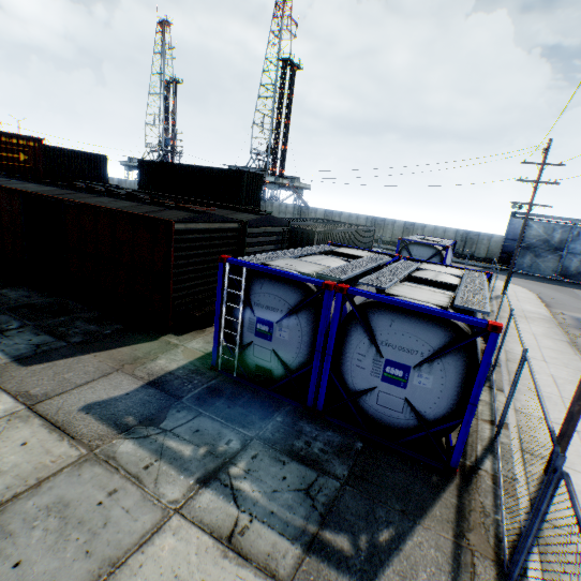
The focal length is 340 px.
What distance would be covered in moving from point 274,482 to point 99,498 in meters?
2.64

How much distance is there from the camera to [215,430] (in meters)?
6.79

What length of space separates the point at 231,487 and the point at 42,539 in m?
2.49

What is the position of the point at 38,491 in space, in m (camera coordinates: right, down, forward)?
(-3.70, 2.95, 5.07)

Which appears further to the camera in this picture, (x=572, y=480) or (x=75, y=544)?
(x=572, y=480)

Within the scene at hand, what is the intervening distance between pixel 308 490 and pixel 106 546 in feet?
9.62

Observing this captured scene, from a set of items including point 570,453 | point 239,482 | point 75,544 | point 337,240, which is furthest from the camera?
point 337,240

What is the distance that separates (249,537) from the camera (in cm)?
476

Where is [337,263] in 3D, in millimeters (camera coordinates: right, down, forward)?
(1359, -788, 9909)

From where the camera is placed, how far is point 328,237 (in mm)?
20152

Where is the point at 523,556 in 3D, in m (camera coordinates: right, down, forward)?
(2.83, 3.23, 4.08)

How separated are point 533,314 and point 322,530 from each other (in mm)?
19430

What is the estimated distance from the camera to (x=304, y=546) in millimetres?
4736

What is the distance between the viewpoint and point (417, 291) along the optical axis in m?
7.56

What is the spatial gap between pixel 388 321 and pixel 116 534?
5415mm

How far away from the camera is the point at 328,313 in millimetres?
7155

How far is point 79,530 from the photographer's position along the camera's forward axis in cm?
460

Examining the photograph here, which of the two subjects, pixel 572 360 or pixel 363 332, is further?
pixel 572 360

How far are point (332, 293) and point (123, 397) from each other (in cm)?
502

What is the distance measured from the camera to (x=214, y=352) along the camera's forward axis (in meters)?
8.85

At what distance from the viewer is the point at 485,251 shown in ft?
129

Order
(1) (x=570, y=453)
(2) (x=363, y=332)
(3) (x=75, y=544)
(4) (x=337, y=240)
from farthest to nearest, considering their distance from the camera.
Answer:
(4) (x=337, y=240)
(1) (x=570, y=453)
(2) (x=363, y=332)
(3) (x=75, y=544)

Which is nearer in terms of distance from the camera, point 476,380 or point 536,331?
point 476,380
